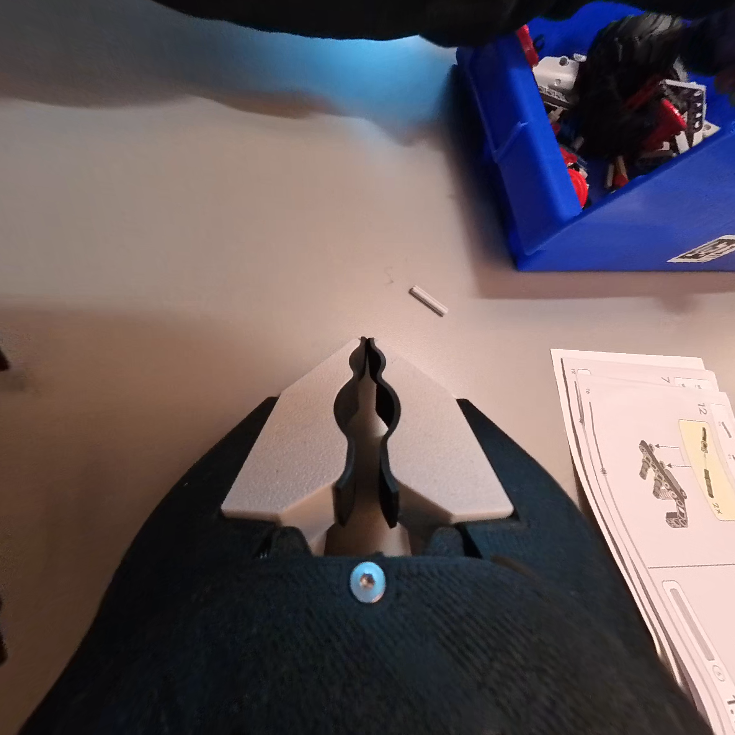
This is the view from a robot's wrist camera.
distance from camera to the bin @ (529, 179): 0.157 m
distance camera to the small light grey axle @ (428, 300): 0.169 m
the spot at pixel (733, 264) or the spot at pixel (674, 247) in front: the spot at pixel (674, 247)
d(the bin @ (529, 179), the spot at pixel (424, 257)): 0.063 m
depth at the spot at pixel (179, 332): 0.136 m
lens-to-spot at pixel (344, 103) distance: 0.197 m
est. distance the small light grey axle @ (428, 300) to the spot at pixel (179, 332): 0.123 m
